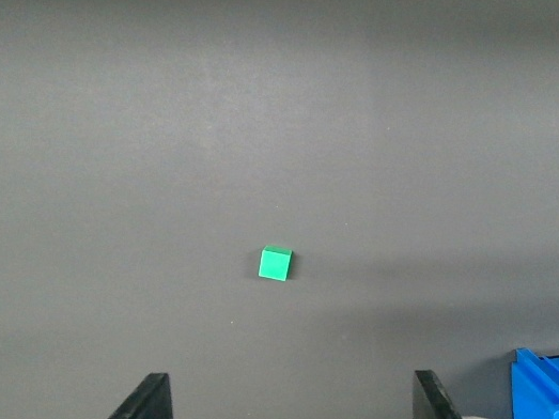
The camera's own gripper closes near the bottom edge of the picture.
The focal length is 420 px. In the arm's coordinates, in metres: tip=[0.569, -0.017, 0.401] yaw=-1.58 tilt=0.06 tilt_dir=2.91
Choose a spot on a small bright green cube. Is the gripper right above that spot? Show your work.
Small bright green cube: at (275, 264)
Going straight down, the gripper lands at: (316, 244)
Error right in the image: about -0.057 m
Error up in the image: about -0.026 m
Image right, in the arm's axes = (cos(yaw), sin(yaw)) = (cos(-1.58), sin(-1.58)) = (-0.009, -1.000)
Image up, in the arm's axes = (-sin(yaw), cos(yaw)) = (1.000, -0.009)
Move = error right * image right + error up * image up = -0.057 * (-0.009, -1.000) + (-0.026) * (1.000, -0.009) = (-0.025, 0.057) m
Target = tip + move = (0.569, -0.017) + (-0.025, 0.057) = (0.544, 0.040) m
Length of the move = sqrt((-0.025)^2 + 0.057^2) = 0.062 m
Lined up (within 0.02 m)? 0.062 >= 0.02, so no
